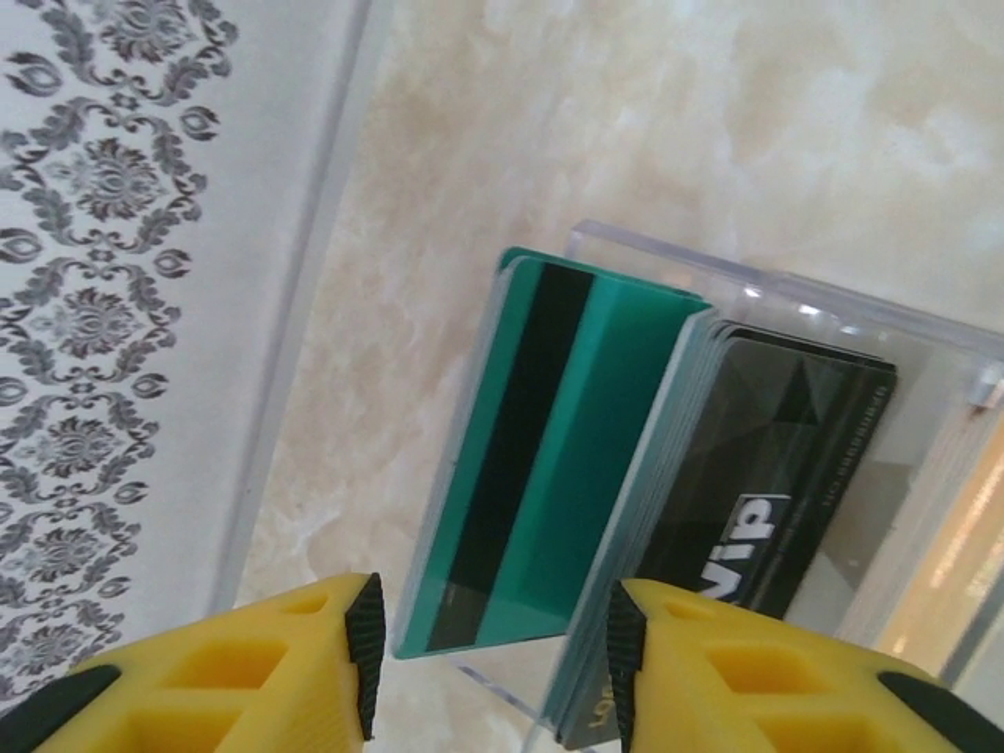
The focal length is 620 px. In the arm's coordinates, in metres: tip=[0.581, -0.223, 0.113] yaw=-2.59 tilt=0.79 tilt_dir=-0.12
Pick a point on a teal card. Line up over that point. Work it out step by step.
Teal card: at (543, 455)
Where the gripper would land: (571, 573)
Gap right in the picture ≈ -0.011 m
Gap up in the picture ≈ 0.020 m
Picture right, in the arm's axes = (cos(yaw), sin(yaw)) = (cos(-2.59), sin(-2.59)) = (-0.852, -0.524)
Picture up, in the arm's axes = (-sin(yaw), cos(yaw)) = (0.524, -0.852)
Move = gap right × picture right + gap up × picture up = -0.011 × (-0.852, -0.524) + 0.020 × (0.524, -0.852) = (0.020, -0.011) m
Target = tip + move = (0.581, -0.223) + (0.020, -0.011) = (0.601, -0.234) m
Length of the move = √(0.020² + (-0.011)²) = 0.023 m
Already lined up (within 0.02 m)? 0.023 ≥ 0.02, so no
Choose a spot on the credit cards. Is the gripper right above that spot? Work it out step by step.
Credit cards: at (673, 472)
Where the gripper would land: (571, 573)
Gap right in the picture ≈ 0.018 m
Gap up in the picture ≈ 0.020 m
Picture right, in the arm's axes = (cos(yaw), sin(yaw)) = (cos(-2.59), sin(-2.59)) = (-0.852, -0.524)
Picture up, in the arm's axes = (-sin(yaw), cos(yaw)) = (0.524, -0.852)
Move = gap right × picture right + gap up × picture up = 0.018 × (-0.852, -0.524) + 0.020 × (0.524, -0.852) = (-0.005, -0.026) m
Target = tip + move = (0.581, -0.223) + (-0.005, -0.026) = (0.576, -0.249) m
Length of the move = √((-0.005)² + (-0.026)²) = 0.026 m
Lined up (within 0.02 m)? 0.026 ≥ 0.02, so no
